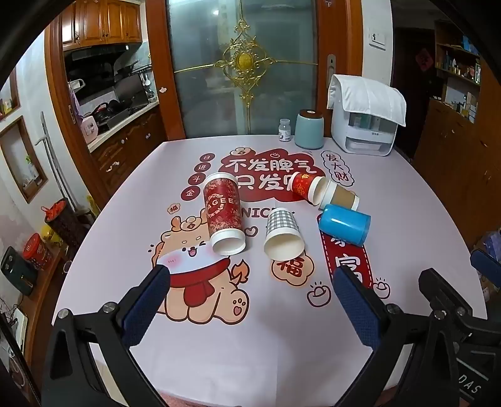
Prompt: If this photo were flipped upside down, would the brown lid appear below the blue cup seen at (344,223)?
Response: yes

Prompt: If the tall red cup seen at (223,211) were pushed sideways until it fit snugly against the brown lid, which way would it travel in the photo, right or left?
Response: right

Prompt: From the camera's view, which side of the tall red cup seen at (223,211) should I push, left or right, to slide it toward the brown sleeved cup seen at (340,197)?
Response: left

